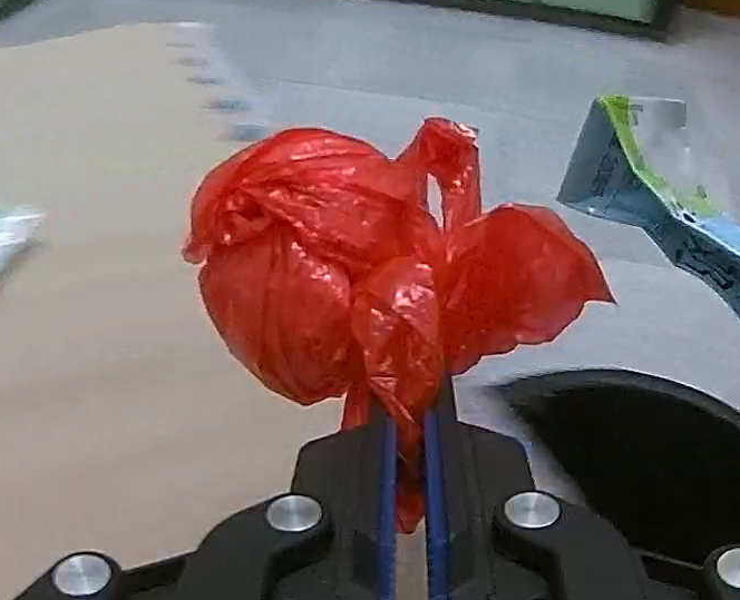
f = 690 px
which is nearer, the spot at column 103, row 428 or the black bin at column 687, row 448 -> the spot at column 103, row 428
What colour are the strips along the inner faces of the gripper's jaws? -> Blue
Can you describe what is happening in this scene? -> A black gripper is holding up a crumpled plastic bag above a tan surface with a pale grey area beyond it. To the right are a dark round opening, like that of a bin, and a crumpled package. Part of another pale, shiny item shows at the left edge.
